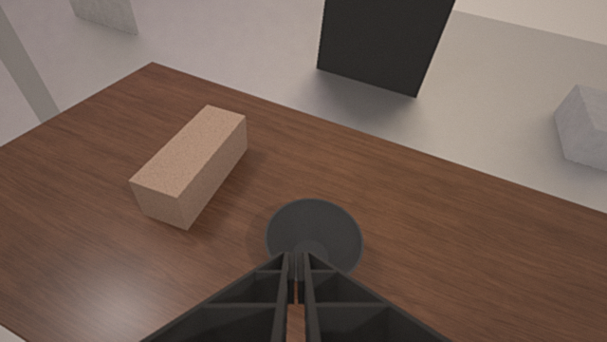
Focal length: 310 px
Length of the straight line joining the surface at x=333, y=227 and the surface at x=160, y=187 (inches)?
9.2
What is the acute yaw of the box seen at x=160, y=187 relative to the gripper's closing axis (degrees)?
70
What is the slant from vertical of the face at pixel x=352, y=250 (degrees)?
34
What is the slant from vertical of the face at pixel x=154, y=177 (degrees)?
90
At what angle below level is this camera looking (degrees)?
46
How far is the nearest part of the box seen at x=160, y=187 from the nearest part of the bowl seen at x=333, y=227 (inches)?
4.4
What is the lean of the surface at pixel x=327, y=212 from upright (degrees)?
32
